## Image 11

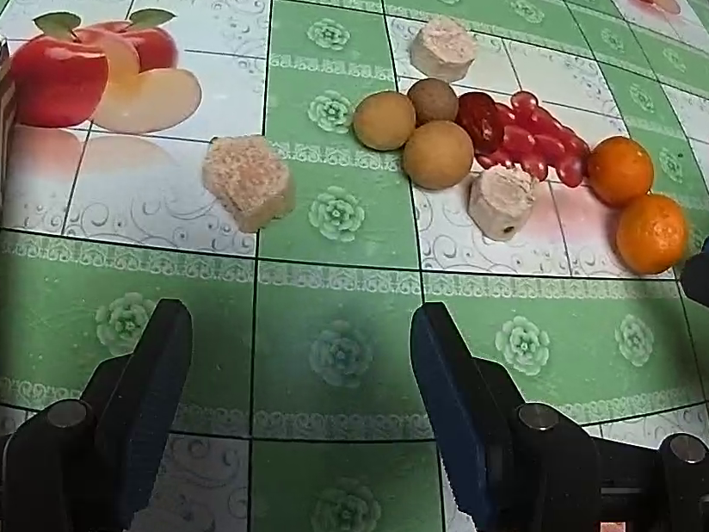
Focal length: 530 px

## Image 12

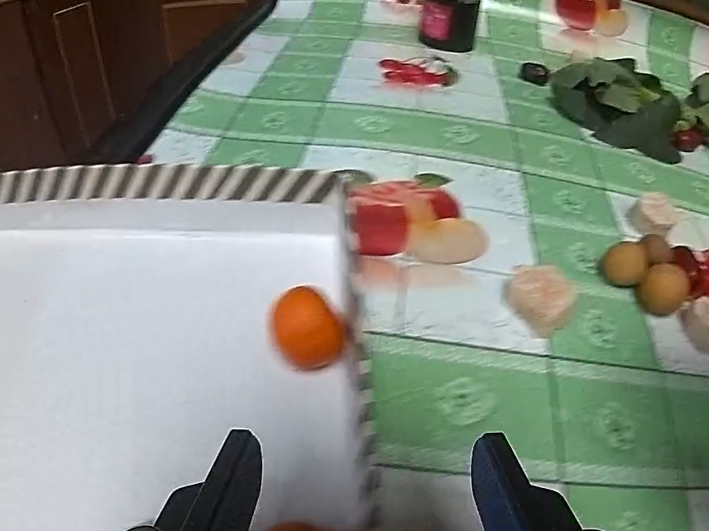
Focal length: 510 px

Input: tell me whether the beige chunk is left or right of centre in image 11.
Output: left
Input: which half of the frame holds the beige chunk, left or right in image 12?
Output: right
